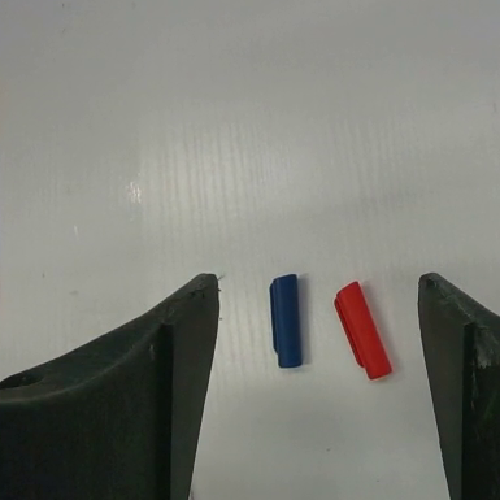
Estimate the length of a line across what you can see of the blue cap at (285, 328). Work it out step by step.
Physical size ≈ 4.1 cm
Edge pixels: (283, 276), (288, 367)
Apparent size = √((288 - 283)² + (367 - 276)²) = 91 px
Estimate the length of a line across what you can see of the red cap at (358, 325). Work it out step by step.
Physical size ≈ 4.1 cm
Edge pixels: (344, 287), (378, 376)
Apparent size = √((378 - 344)² + (376 - 287)²) = 95 px
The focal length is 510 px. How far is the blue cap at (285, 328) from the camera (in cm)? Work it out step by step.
Distance = focal length · physical size / apparent size = 510 · 4.1 / 91 = 23.0 cm
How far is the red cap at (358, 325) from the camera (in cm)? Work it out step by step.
Distance = focal length · physical size / apparent size = 510 · 4.1 / 95 = 22.0 cm
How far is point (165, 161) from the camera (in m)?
0.268
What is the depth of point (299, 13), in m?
0.257
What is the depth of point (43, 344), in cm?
27.6
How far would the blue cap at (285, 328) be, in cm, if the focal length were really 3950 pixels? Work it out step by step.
Distance = focal length · physical size / apparent size = 3950 · 4.1 / 91 = 178.0 cm
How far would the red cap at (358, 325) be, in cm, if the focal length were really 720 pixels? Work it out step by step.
Distance = focal length · physical size / apparent size = 720 · 4.1 / 95 = 31.1 cm
